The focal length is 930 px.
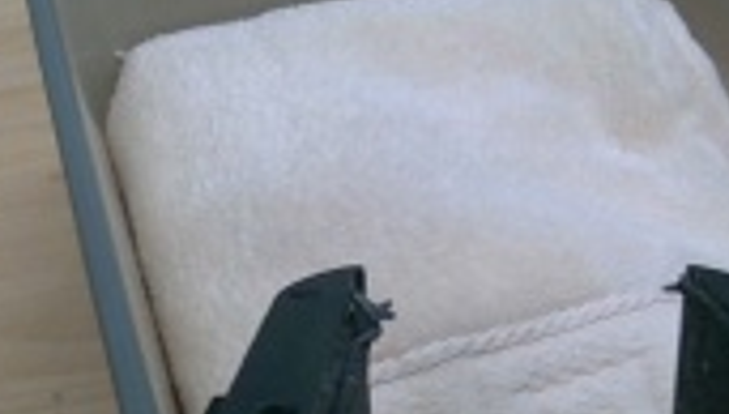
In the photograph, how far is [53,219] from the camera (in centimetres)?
29.0

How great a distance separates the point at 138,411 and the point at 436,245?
8.2 centimetres

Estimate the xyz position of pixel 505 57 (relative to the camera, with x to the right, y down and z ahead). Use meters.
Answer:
(0.039, -0.040, 0.257)

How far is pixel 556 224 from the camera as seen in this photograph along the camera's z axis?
0.206 meters

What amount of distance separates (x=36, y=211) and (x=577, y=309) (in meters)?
0.177

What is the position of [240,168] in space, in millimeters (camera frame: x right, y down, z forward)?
(-27, -8, 212)

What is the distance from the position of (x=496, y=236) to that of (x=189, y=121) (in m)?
0.078

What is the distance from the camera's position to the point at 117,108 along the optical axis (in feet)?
0.796

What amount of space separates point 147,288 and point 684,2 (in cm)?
19.1

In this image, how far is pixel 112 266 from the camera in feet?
0.535

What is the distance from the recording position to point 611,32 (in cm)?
26.1

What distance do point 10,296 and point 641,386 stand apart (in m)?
0.179

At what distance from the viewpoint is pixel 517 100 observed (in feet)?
0.815

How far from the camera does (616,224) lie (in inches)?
8.27

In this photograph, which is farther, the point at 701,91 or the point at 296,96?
the point at 701,91

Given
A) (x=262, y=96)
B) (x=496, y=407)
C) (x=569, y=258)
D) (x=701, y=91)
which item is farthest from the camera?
(x=701, y=91)

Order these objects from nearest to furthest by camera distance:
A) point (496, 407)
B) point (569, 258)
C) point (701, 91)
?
point (496, 407) < point (569, 258) < point (701, 91)

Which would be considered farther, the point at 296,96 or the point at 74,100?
the point at 296,96

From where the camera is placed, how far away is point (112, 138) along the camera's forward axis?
0.784ft

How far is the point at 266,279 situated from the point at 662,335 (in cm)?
8.3

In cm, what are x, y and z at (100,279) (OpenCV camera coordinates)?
(-4.5, 1.3, 16.1)

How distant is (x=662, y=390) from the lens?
183 millimetres

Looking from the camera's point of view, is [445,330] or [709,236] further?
[709,236]
